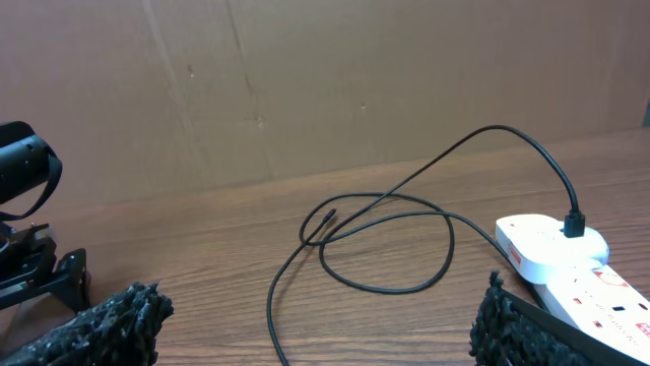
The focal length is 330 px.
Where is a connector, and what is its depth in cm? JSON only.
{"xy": [574, 219], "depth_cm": 27.9}
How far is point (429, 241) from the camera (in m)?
0.395
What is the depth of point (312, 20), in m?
0.540
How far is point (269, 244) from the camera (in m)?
0.455
